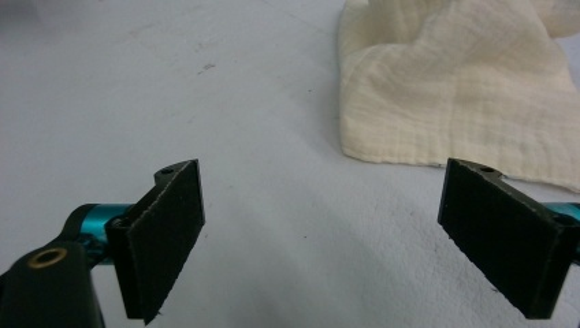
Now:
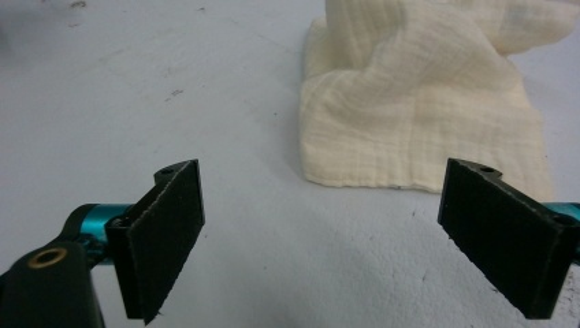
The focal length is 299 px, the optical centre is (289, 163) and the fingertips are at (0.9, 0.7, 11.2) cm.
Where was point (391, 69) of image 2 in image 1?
[441, 42]
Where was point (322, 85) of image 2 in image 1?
[366, 58]
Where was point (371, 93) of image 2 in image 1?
[418, 67]
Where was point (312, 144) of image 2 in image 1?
[353, 117]
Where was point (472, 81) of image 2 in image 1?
[517, 62]
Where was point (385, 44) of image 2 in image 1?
[436, 16]
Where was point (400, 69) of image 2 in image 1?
[450, 42]
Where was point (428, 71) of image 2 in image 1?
[476, 48]
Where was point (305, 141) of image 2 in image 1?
[346, 114]
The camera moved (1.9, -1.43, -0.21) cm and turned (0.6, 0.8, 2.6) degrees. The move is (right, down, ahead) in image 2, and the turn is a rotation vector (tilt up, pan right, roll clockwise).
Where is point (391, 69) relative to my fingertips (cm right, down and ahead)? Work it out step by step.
Same point in image 1: (441, 42)
Lens distortion: small
Corrected for the turn = (441, 42) rotated by (-0.6, -0.8, -2.6) degrees = (430, 40)
Shift in x = 430 - 391 = 39 px
Pixels from centre = 430 - 289 = 141 px
Depth = (focal length * move right - pixels from centre * move ahead) / shift = (299 * 1.9 - 141 * (-0.21)) / 39 = (568.1 - (-29.61)) / 39 = 597.71 / 39 = 15.3 cm
Right of the camera = (x - centre x) * depth / focal length = (391 - 289) * 15.3 / 299 = 5.2 cm
Down from the camera = (y - centre y) * depth / focal length = (69 - 163) * 15.3 / 299 = -4.8 cm
Offset = (right, down, depth) - fingertips = (5.2, -4.8, 15.3) - (0.9, 0.7, 11.2) = (4.3, -5.5, 4.1) cm
Between the fingers? no
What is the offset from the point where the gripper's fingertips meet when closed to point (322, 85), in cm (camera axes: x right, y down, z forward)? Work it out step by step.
Same point in image 1: (366, 58)
Lens distortion: small
Corrected for the turn = (366, 58) rotated by (-0.6, -0.8, -2.6) degrees = (357, 59)
Shift in x = 357 - 322 = 35 px
Pixels from centre = 357 - 289 = 68 px
Depth = (focal length * move right - pixels from centre * move ahead) / shift = (299 * 1.9 - 68 * (-0.21)) / 35 = (568.1 - (-14.28)) / 35 = 582.38 / 35 = 16.6 cm
Right of the camera = (x - centre x) * depth / focal length = (322 - 289) * 16.6 / 299 = 1.8 cm
Down from the camera = (y - centre y) * depth / focal length = (85 - 163) * 16.6 / 299 = -4.3 cm
Offset = (right, down, depth) - fingertips = (1.8, -4.3, 16.6) - (0.9, 0.7, 11.2) = (0.9, -5.0, 5.4) cm
Between the fingers? no
